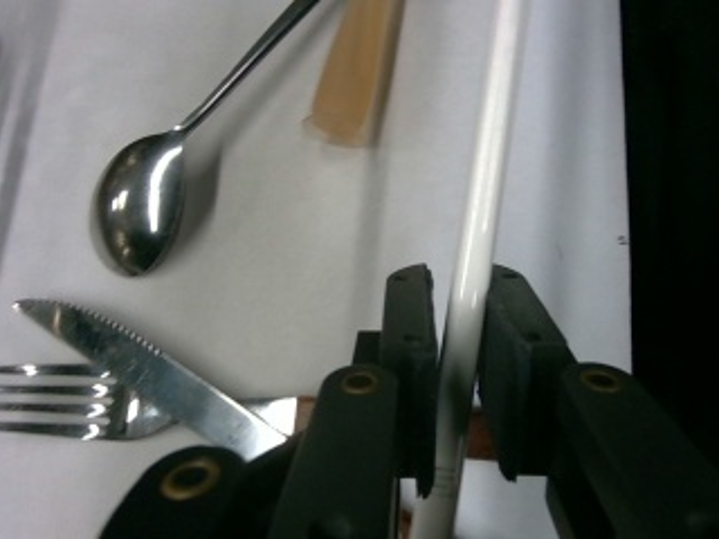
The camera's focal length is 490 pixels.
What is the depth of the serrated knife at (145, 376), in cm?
15.2
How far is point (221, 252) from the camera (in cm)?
16.8
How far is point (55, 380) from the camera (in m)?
0.16
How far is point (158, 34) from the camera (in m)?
0.19
